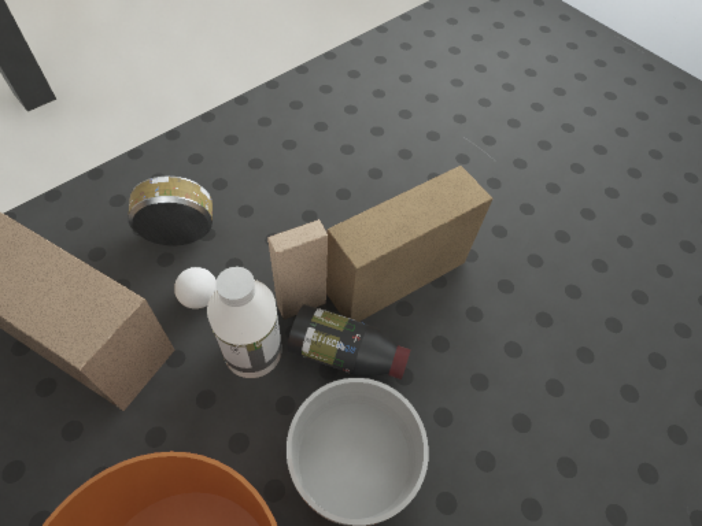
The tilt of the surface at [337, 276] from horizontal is 90 degrees.
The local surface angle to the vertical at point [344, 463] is 90 degrees.
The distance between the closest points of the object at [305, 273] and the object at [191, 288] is 62 mm.
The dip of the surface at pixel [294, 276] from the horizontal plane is 90 degrees.
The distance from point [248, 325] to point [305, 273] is 84 mm.
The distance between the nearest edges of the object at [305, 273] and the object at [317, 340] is 7 mm.
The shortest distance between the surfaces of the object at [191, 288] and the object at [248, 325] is 35 mm.
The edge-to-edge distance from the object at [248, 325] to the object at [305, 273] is 16 mm.
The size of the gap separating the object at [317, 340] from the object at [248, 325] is 8 mm.
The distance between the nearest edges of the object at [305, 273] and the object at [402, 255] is 5 mm.
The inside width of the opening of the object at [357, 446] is 111 mm.
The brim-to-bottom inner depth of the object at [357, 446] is 45 mm.
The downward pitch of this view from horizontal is 58 degrees.
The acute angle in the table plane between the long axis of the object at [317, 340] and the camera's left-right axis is 19 degrees.
